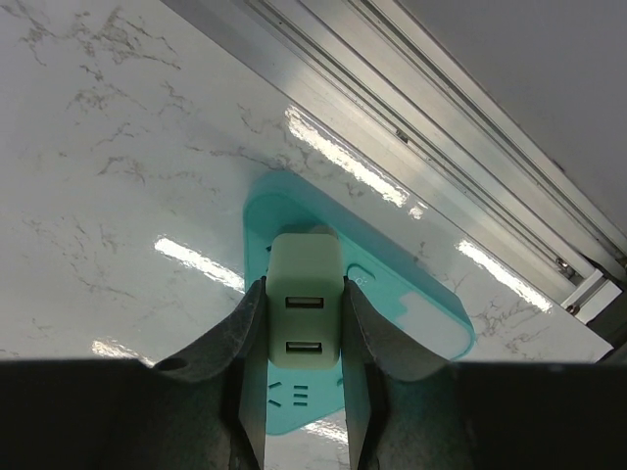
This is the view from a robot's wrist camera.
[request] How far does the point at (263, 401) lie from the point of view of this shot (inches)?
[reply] around 3.8 inches
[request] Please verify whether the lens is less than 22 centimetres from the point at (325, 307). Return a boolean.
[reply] true
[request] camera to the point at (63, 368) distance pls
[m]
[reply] around 0.034 metres
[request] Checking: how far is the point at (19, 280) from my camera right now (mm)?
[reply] around 191 millimetres
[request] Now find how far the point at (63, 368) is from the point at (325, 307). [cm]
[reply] around 9.9 centimetres
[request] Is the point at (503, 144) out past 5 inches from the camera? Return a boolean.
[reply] true
